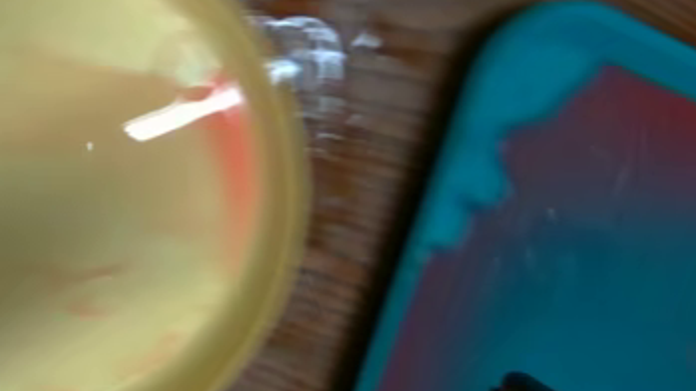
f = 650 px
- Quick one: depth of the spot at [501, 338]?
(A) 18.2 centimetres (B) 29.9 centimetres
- (B) 29.9 centimetres
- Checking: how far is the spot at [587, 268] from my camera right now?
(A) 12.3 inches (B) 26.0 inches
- (A) 12.3 inches
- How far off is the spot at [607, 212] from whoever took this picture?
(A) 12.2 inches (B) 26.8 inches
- (A) 12.2 inches
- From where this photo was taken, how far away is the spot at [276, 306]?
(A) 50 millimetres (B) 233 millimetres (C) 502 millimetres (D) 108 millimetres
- (B) 233 millimetres
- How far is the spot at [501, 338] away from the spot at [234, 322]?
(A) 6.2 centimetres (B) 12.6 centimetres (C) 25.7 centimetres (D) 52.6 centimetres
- (B) 12.6 centimetres
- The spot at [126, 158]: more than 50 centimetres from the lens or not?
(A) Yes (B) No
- (B) No
